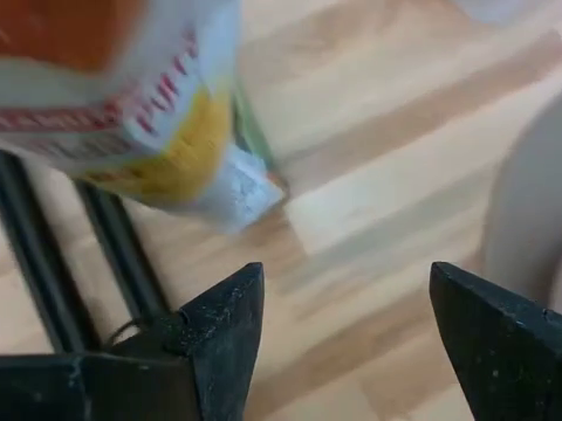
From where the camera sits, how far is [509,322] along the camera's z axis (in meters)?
0.066

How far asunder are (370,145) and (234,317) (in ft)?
0.800

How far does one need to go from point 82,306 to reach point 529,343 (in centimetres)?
28.8

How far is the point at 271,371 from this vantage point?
278 millimetres

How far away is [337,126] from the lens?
0.981 ft

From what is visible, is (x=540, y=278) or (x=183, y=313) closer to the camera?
(x=183, y=313)

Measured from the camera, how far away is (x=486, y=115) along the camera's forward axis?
0.963 ft

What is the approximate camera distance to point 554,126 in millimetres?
289

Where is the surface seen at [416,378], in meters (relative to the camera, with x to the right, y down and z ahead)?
(0.100, 0.124, 0.270)

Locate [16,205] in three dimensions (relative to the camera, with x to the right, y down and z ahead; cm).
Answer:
(-18.7, -0.4, 28.4)

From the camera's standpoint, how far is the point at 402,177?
0.291 m

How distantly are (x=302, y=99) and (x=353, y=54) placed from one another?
5.7 cm

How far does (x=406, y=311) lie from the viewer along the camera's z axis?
0.277m

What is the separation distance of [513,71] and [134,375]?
1.164 ft

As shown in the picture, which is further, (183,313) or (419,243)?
(419,243)

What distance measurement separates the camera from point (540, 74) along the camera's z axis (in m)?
0.296

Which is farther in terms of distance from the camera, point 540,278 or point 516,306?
point 540,278

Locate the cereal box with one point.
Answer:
[112,94]
